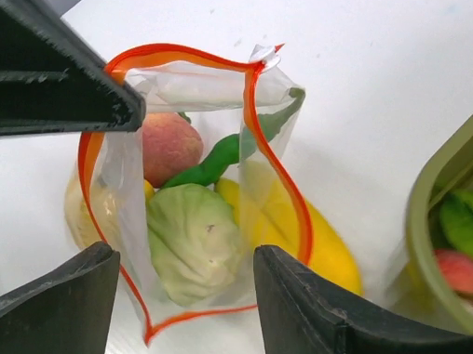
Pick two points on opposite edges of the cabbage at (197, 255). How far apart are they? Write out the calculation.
True size: about 8.6 cm
Endpoints: (177, 186), (210, 295)
Size in pixels = sqrt((210 - 177)^2 + (295 - 186)^2) = 114 px
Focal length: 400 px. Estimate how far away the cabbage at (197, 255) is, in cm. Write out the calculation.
Depth = focal length * true size / size in pixels = 400 * 8.6 / 114 = 30.2 cm
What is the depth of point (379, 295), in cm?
36.2
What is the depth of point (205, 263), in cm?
28.6
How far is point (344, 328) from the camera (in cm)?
6.9
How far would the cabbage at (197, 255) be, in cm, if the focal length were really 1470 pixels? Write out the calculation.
Depth = focal length * true size / size in pixels = 1470 * 8.6 / 114 = 110.9 cm
